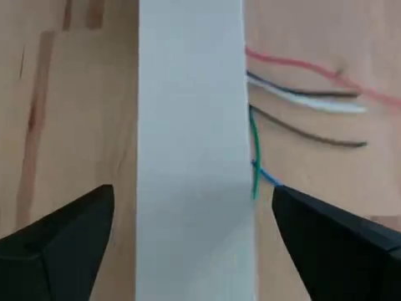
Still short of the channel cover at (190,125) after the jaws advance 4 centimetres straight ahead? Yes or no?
No.
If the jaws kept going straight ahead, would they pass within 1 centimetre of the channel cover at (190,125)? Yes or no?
No.
